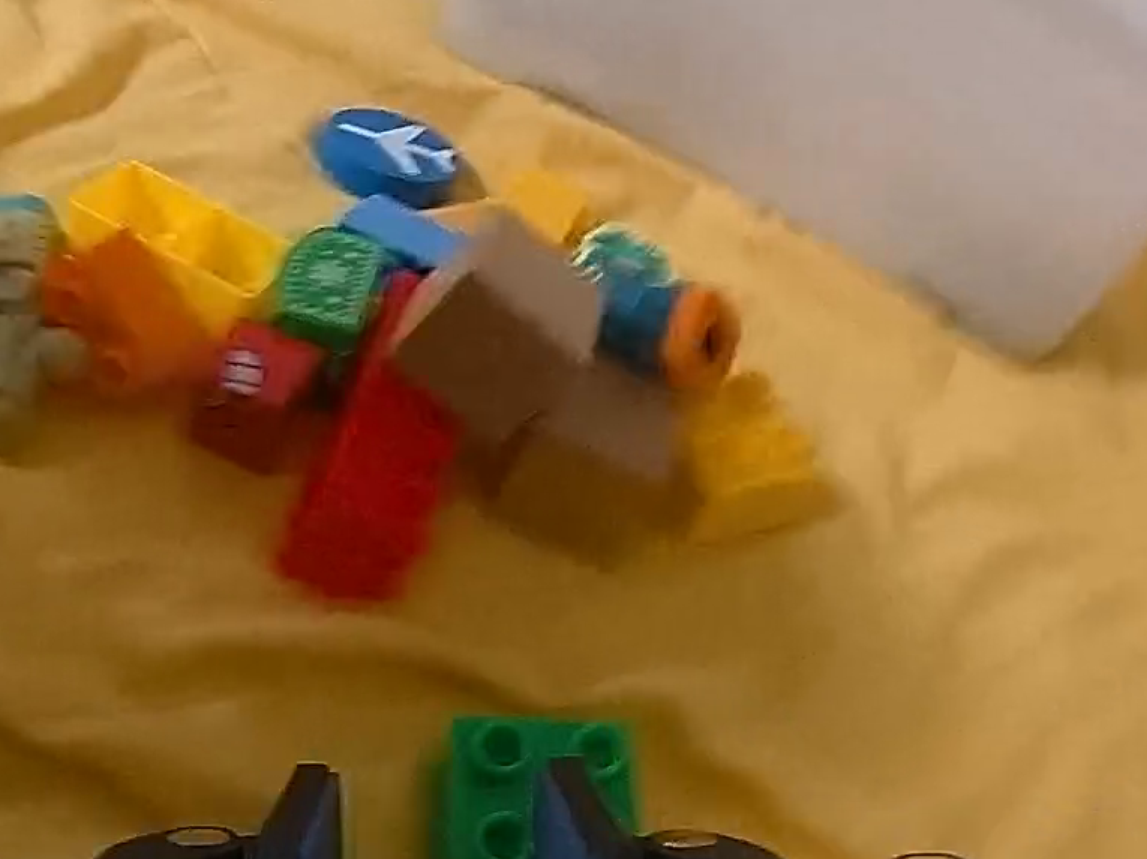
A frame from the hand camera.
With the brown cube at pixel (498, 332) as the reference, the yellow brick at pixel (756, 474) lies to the right in the picture.
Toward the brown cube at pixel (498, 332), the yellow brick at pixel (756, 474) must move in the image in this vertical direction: up.
